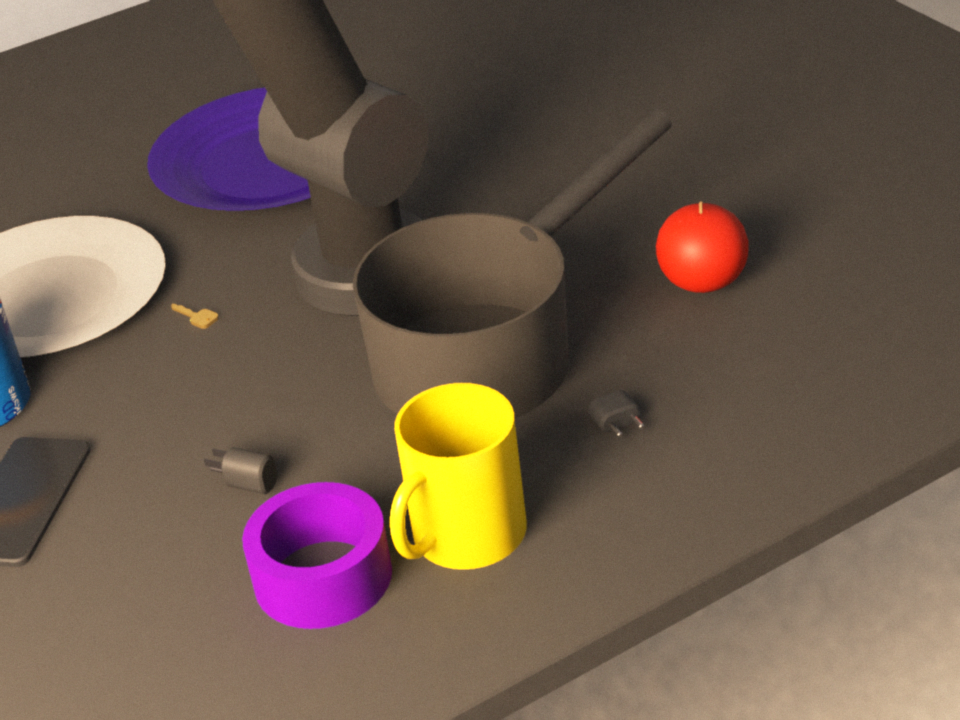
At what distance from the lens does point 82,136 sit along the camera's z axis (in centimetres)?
185.0

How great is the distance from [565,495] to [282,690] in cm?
26.6

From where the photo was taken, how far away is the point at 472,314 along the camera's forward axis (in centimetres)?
152.5

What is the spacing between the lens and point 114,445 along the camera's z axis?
4.727 ft

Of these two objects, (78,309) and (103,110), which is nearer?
(78,309)

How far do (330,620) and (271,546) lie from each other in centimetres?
7.9

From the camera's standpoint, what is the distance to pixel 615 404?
138.5 centimetres

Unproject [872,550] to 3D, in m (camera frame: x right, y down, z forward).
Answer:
(0.480, 0.233, 2.168)

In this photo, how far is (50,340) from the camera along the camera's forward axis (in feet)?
5.08

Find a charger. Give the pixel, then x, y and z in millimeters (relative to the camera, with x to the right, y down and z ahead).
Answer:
(615,412), at (105, 41, 1379)

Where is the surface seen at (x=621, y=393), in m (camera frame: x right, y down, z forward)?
(0.111, 0.026, 1.395)

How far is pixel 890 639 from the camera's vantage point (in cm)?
205.2

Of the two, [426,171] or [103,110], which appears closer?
[426,171]

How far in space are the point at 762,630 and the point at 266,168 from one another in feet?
2.67

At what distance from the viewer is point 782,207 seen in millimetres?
1612

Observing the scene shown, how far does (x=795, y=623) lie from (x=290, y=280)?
822 millimetres

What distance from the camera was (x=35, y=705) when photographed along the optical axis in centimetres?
122.5

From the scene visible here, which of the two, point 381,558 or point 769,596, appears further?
point 769,596
